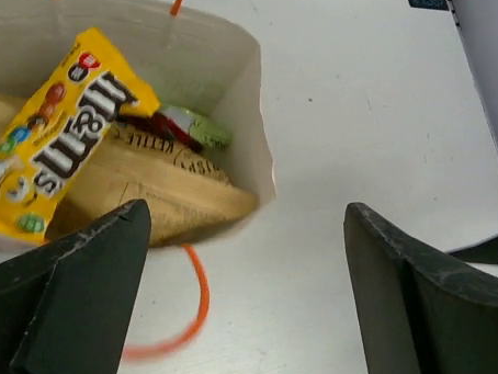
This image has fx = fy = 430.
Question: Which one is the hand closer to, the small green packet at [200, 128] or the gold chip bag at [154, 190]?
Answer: The gold chip bag

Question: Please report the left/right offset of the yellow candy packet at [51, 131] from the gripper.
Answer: Left 11.4 cm

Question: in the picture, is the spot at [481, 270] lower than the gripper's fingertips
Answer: Yes

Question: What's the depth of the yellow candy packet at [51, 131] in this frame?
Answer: 24.3 cm

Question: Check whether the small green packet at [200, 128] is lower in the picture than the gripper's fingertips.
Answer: No

